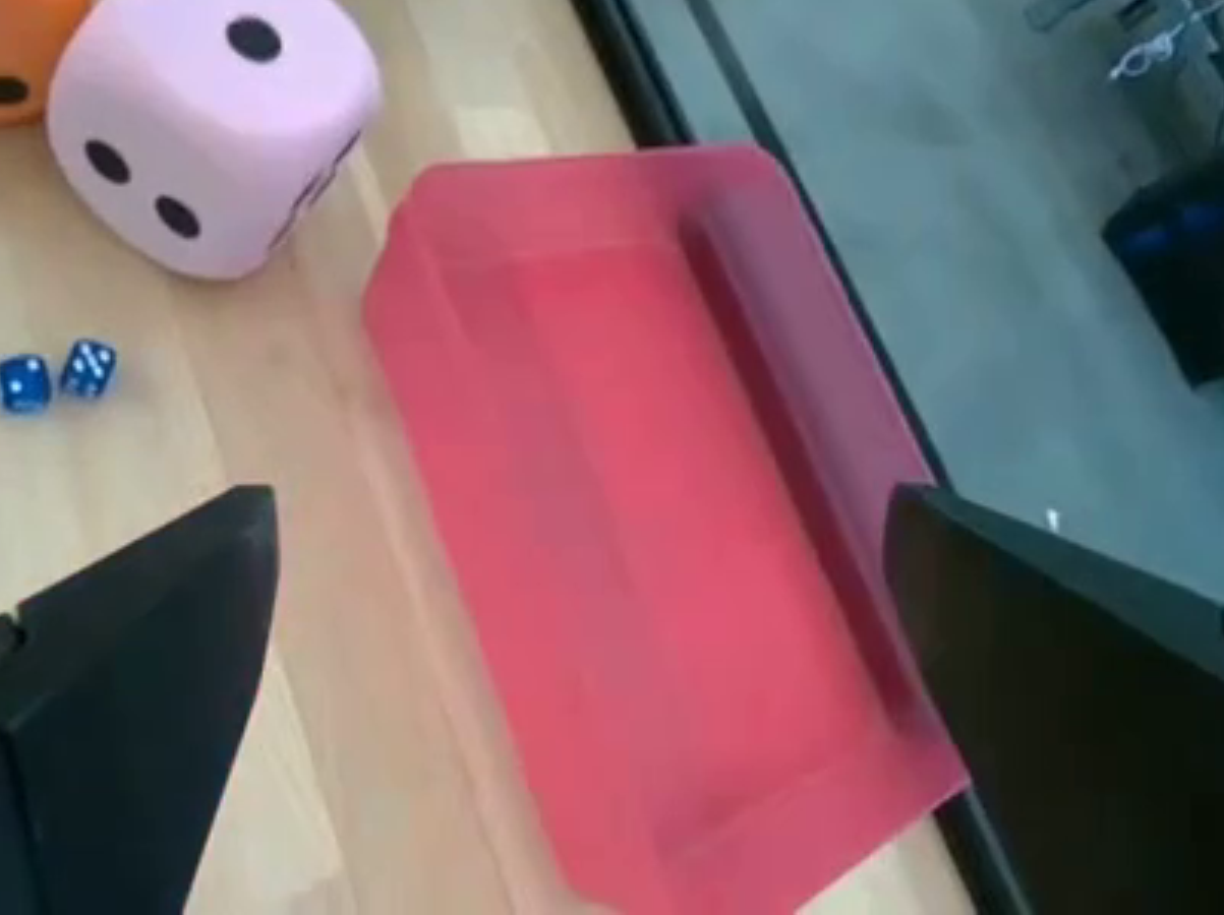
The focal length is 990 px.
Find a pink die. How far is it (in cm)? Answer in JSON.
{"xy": [209, 108], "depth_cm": 27.6}
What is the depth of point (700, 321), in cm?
45.5
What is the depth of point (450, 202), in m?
0.342
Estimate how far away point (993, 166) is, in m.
2.340
